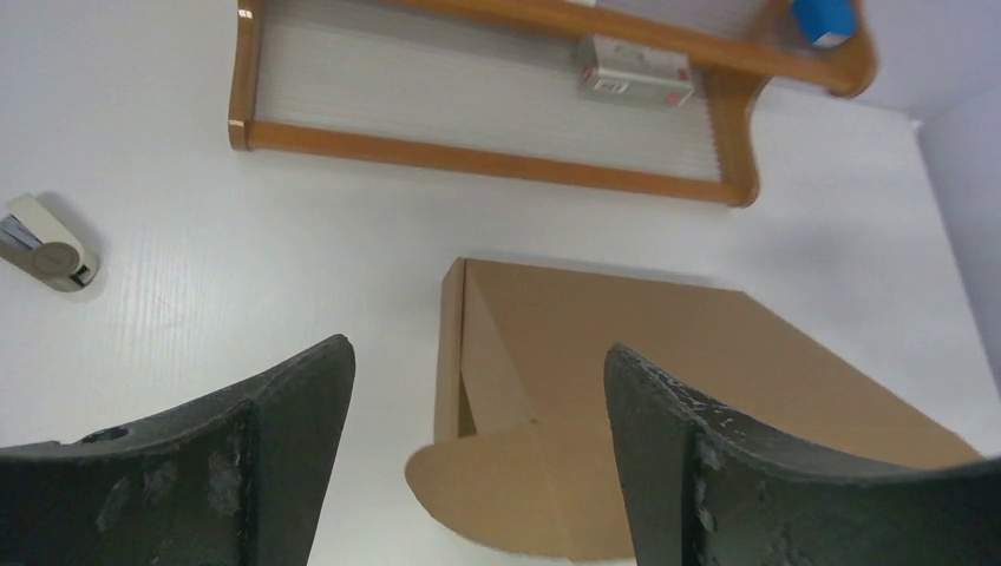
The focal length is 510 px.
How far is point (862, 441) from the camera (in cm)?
26.4
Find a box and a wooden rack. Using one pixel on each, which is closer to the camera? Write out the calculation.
Box: at (634, 73), depth ≈ 48.8 cm
Wooden rack: at (738, 58), depth ≈ 38.9 cm
Depths: 38.9 < 48.8
Closer: wooden rack
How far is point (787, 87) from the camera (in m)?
0.637
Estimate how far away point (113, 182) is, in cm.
36.8
